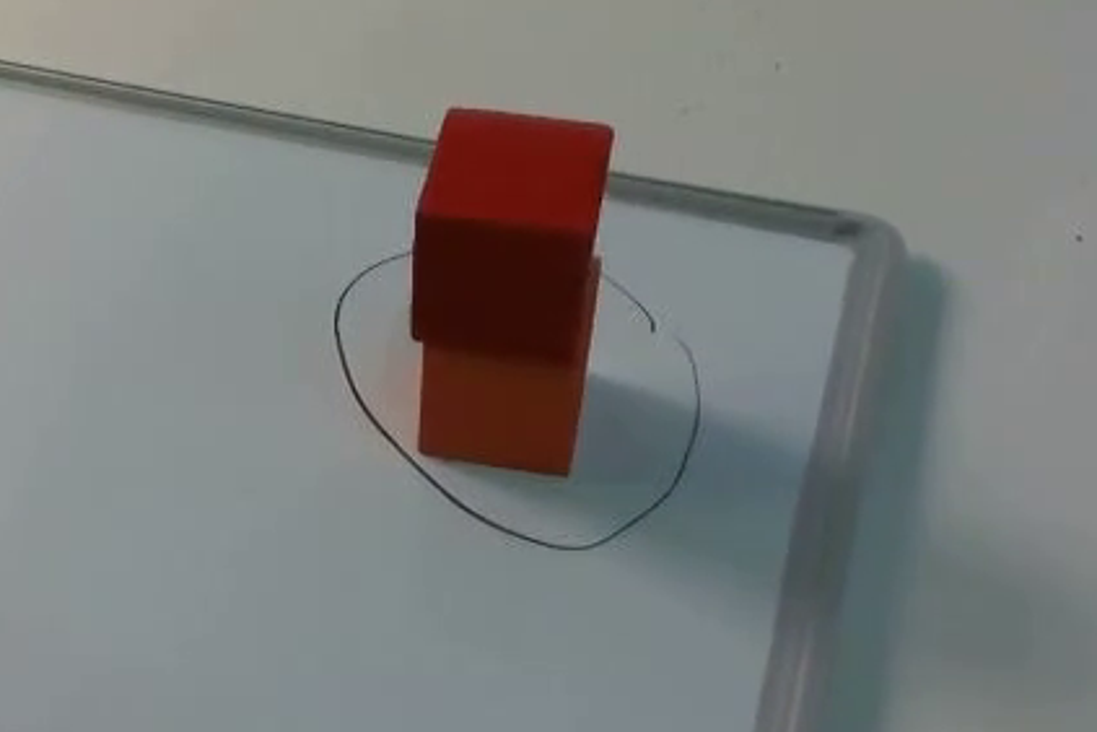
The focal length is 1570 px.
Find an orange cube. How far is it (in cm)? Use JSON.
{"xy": [494, 408], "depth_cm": 48.0}
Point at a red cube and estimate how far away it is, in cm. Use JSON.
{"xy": [517, 183], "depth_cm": 43.2}
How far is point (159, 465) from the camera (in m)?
0.507
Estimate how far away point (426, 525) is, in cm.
48.7
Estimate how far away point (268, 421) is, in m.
0.518
